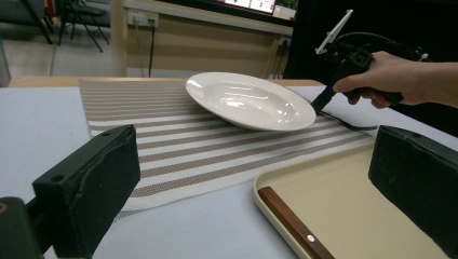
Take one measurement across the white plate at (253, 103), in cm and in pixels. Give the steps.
True size ~ 20.1 cm
Edge pixels: (186, 86), (314, 118)
Size in the image = sqrt((314 - 186)**2 + (118 - 86)**2) = 132 px
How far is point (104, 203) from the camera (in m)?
0.068
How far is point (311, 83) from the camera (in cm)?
74.7
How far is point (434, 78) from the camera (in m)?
0.320
